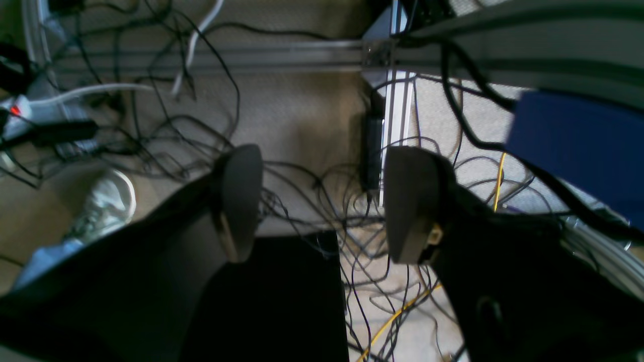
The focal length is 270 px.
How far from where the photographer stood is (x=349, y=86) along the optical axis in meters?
0.356

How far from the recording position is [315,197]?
41.3 cm

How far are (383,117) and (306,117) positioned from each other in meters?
0.104

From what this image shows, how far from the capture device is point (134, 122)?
14.58 inches

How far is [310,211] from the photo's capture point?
0.422 metres

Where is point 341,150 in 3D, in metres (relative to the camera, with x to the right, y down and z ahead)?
(0.020, -0.048, 0.387)

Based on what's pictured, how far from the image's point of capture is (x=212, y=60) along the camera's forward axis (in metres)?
0.339

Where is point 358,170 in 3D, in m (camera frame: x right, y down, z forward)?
(0.046, -0.020, 0.399)

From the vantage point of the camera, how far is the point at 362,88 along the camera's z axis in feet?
1.168

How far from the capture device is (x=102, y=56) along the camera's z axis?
1.112 feet

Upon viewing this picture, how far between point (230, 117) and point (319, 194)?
165 mm

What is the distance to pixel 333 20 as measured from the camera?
324 mm

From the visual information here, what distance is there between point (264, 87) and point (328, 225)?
0.222 m

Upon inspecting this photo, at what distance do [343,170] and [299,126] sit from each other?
0.089 meters

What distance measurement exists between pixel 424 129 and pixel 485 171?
0.122 m

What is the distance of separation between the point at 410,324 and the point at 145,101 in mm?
551

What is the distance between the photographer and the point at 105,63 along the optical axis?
1.121 feet

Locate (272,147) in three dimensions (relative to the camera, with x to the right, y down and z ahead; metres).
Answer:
(-0.078, -0.052, 0.385)
